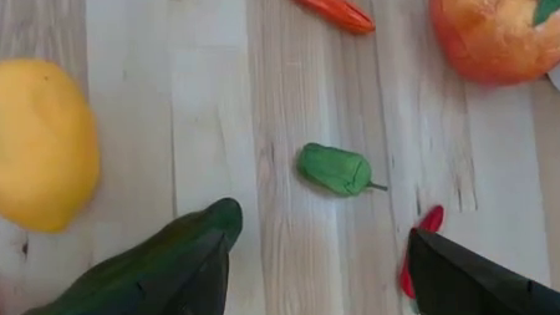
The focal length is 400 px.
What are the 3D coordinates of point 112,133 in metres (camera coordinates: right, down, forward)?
(-0.089, -0.012, 0.217)

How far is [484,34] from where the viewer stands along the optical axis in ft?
0.659

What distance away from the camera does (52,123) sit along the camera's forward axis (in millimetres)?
169

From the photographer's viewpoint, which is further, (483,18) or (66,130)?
(483,18)

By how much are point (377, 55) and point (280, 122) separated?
0.072m

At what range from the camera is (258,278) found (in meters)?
0.217

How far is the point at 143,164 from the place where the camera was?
0.217 meters

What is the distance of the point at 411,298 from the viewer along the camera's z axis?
22.6 cm

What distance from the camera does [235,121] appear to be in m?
0.227

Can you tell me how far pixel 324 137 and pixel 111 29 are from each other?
13.1 cm

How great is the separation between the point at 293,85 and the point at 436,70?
0.089m

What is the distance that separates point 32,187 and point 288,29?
6.11 inches

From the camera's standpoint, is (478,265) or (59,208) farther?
(59,208)

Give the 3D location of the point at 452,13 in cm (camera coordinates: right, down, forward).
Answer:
(8.8, -7.4, 21.1)

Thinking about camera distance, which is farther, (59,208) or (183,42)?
(183,42)

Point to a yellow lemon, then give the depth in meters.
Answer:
(26, 140), 0.163 meters

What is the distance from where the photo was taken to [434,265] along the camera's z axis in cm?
8.9

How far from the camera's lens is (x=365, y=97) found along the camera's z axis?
0.239 meters

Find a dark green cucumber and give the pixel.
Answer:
(127,278)

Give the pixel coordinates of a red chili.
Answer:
(326, 5)
